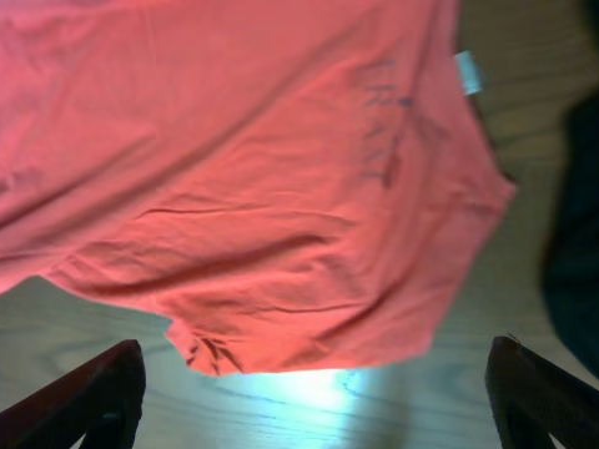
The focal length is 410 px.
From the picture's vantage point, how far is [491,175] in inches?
12.64

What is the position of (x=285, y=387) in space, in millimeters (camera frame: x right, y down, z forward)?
(-14, 164, 407)

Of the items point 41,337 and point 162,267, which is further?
point 41,337

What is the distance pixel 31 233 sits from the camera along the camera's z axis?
1.405 feet

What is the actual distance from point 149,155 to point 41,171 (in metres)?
0.121

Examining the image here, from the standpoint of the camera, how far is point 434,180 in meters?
0.331

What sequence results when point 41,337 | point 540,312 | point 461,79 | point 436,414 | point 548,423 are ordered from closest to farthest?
1. point 548,423
2. point 461,79
3. point 540,312
4. point 436,414
5. point 41,337

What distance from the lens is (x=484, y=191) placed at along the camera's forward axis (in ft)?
1.065

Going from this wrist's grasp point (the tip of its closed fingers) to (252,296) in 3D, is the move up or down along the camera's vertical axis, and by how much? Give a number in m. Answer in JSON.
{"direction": "down", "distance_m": 0.034}

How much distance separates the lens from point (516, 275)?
0.335 meters

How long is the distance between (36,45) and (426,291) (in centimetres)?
42.0

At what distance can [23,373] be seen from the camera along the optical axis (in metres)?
0.478

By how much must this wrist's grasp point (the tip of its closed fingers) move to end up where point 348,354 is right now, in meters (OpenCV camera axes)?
(0.044, 0.088, 0.283)

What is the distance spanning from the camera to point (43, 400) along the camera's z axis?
66mm

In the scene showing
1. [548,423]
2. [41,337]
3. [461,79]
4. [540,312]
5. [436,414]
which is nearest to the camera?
[548,423]

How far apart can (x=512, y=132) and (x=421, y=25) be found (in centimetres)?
11.0

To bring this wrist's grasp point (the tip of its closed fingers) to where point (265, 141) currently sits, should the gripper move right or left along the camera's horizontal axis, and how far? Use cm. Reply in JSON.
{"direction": "left", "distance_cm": 3.2}

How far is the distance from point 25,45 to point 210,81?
0.605ft

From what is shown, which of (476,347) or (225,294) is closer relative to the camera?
(476,347)

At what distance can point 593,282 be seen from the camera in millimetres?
305

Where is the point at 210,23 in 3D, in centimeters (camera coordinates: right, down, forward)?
(-7.5, -16.9, 34.0)

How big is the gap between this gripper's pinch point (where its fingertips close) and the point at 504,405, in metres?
0.043

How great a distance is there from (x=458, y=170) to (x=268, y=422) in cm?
31.3

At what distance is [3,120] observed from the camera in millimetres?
403

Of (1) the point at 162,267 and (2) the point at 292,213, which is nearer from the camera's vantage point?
(2) the point at 292,213

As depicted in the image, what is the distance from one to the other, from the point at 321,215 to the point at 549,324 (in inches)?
8.57

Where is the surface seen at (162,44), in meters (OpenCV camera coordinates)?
(-0.118, -0.157, 0.353)
